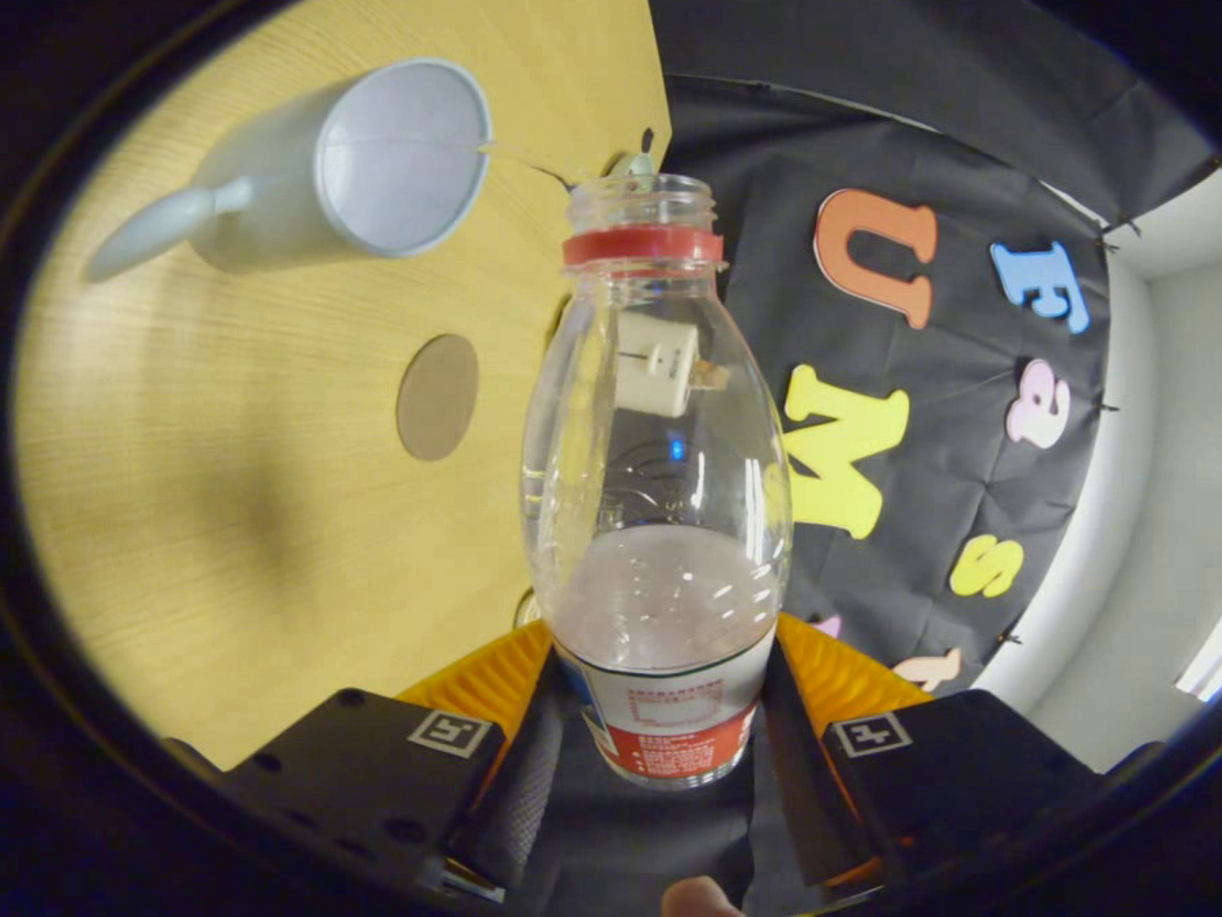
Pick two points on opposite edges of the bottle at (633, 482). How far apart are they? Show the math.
Actual span ≈ 5.8 cm
Edge pixels: (523, 487), (787, 477)
Span in the image = √((787 - 523)² + (487 - 477)²) = 264 px
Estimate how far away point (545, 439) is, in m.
0.09
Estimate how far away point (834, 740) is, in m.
0.07
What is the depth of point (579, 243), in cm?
8.5
